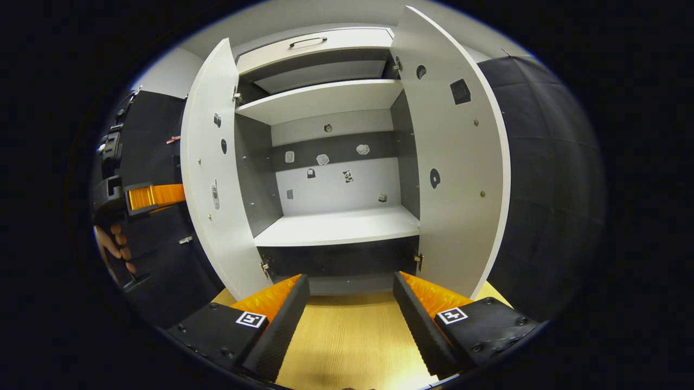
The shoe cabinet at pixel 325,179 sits 65.6 cm from the camera.
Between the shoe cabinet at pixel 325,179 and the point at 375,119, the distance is 33.1 cm.
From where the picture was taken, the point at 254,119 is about 49.2 cm away.
